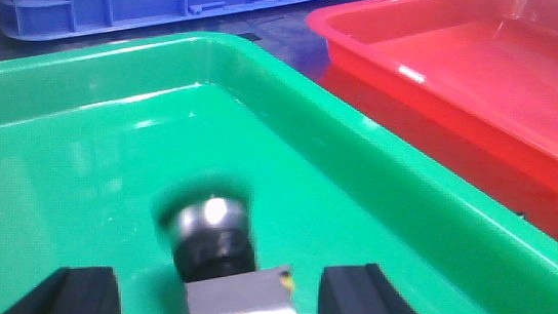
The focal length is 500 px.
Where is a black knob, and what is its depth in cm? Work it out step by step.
Pixel: (214, 239)
Endpoints: (171, 244), (249, 231)
Span in the image = √((249 − 171)² + (244 − 231)²) = 79 px
Actual span ≈ 3.0 cm
Depth = focal length × actual span ÷ span in the image = 500 × 3.0 ÷ 79 = 19.0 cm
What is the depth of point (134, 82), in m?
0.321
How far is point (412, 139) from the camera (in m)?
0.291
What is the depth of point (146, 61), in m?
0.320
